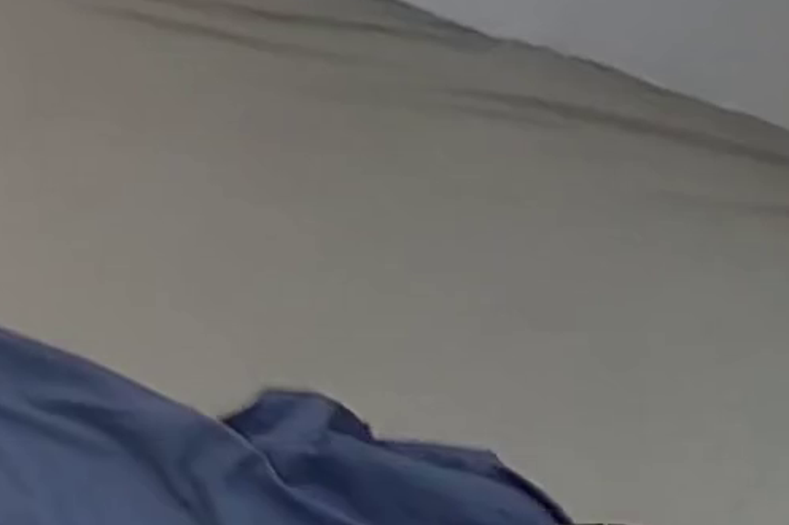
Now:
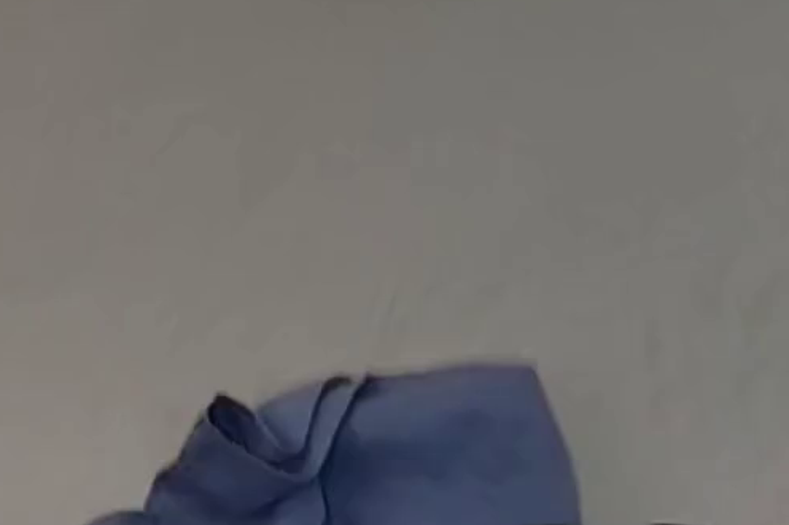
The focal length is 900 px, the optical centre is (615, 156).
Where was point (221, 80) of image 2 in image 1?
[265, 296]
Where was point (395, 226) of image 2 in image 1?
[396, 422]
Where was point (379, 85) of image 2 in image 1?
[383, 317]
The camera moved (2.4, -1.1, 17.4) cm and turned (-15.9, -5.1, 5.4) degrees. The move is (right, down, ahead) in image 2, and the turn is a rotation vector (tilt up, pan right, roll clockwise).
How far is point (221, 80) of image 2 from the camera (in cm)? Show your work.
Match in image 1: (265, 296)
Lens distortion: too large to triangulate
Estimated depth ~ 46.4 cm
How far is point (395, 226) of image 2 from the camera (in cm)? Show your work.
Match in image 1: (396, 422)
Lens distortion: too large to triangulate
Estimated depth ~ 41.2 cm
